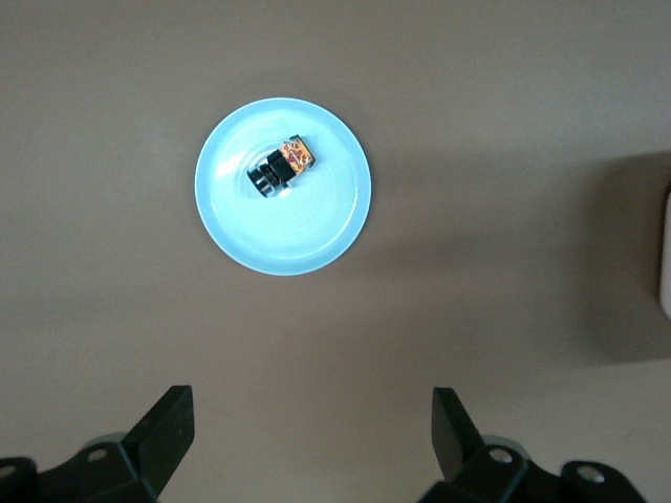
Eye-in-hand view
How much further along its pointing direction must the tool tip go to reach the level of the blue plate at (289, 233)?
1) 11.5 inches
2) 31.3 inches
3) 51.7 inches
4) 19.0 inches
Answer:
1) 11.5 inches
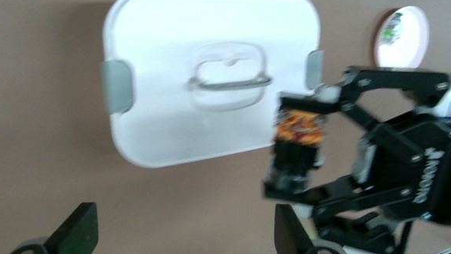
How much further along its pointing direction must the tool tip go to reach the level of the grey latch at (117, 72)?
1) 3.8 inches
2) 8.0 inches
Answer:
2) 8.0 inches
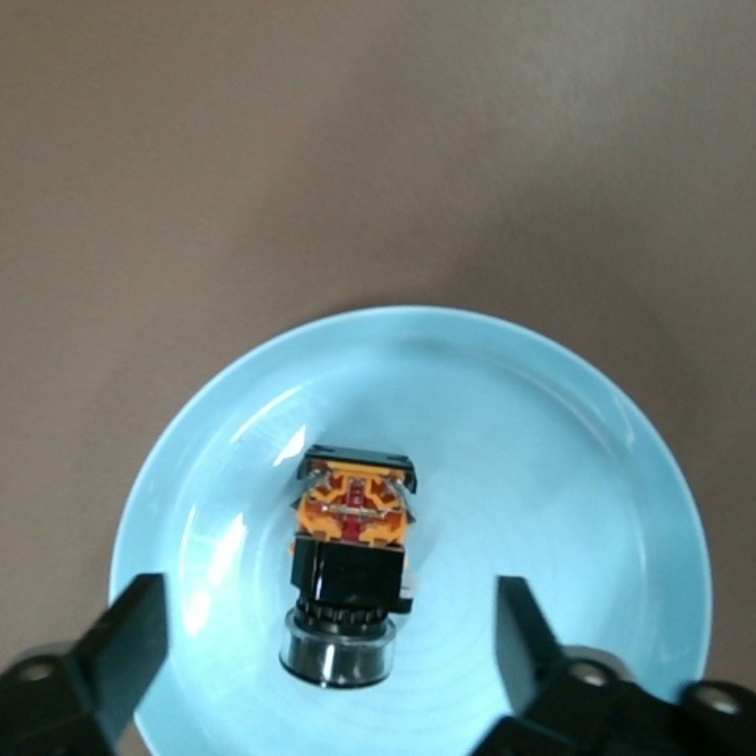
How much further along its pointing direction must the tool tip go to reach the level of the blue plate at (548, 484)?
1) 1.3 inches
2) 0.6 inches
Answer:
1) 1.3 inches
